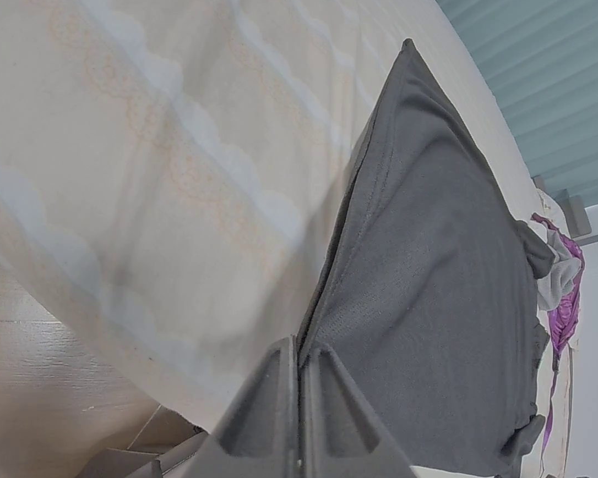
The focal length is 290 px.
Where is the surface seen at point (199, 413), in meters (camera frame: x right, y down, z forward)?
(-0.045, 0.081, 0.119)

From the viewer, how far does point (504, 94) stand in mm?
1271

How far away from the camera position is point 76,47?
81 millimetres

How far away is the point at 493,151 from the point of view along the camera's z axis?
1.877 ft

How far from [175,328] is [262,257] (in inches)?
1.83

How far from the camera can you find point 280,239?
134 millimetres

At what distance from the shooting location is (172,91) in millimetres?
107

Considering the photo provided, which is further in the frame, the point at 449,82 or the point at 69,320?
the point at 449,82

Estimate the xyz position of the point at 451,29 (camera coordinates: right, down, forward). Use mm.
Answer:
(609, -808, 860)

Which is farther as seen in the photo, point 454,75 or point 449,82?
point 454,75

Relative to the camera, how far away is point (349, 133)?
18.7cm

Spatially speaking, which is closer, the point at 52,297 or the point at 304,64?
the point at 52,297

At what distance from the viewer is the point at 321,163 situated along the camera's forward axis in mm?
162

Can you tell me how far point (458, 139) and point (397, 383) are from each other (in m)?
0.306

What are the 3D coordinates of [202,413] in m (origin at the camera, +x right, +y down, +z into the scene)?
(-0.043, 0.081, 0.119)

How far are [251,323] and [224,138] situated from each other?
0.269 feet

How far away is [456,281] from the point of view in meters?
0.237

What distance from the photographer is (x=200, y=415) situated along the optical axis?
119mm

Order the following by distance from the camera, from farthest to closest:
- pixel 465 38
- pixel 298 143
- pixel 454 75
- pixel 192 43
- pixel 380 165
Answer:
pixel 465 38 > pixel 454 75 > pixel 380 165 > pixel 298 143 > pixel 192 43

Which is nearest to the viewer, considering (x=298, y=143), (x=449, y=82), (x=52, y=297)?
(x=52, y=297)

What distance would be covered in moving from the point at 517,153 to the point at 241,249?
1.386m

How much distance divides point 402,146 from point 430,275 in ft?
0.348

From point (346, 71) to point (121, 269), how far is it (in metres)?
0.210
